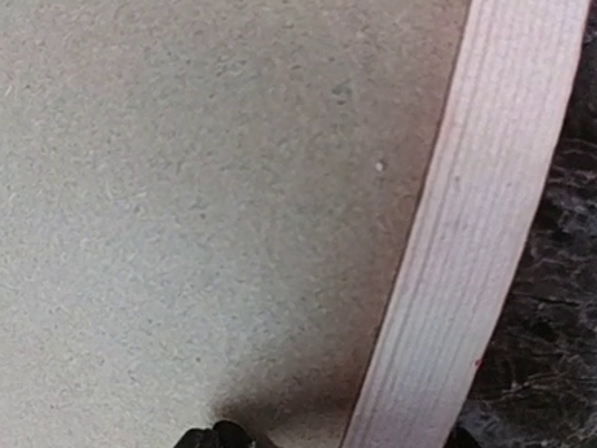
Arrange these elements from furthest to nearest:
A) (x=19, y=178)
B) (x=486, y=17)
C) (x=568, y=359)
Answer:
(x=19, y=178) → (x=568, y=359) → (x=486, y=17)

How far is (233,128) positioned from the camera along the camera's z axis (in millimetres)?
89

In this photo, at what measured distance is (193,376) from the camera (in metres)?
0.103

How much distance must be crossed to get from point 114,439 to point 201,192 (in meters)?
0.065

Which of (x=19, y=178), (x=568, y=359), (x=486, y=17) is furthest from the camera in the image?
(x=19, y=178)

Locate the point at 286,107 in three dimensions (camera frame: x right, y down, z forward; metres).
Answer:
(-0.002, -0.019, 0.086)

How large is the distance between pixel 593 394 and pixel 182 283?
3.19 inches

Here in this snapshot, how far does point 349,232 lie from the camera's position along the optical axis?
3.45 inches

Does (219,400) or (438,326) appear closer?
(438,326)

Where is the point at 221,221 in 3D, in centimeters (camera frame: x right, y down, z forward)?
(-1.4, 0.0, 9.4)

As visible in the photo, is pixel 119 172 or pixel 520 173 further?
pixel 119 172

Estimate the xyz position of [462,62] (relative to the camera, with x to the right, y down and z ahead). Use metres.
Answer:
(0.021, -0.020, 0.063)

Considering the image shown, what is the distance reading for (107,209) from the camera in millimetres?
101

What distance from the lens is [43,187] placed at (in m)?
0.105

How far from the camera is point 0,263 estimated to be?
11.5cm

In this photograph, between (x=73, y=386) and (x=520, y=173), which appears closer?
(x=520, y=173)

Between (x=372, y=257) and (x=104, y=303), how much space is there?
2.27 inches

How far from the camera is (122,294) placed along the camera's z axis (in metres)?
0.104

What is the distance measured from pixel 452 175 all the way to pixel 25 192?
0.091 metres

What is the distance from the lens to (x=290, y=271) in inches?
3.63

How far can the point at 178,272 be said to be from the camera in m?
0.099

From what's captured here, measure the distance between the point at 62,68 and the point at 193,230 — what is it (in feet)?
0.142

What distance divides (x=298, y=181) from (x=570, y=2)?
0.168 feet
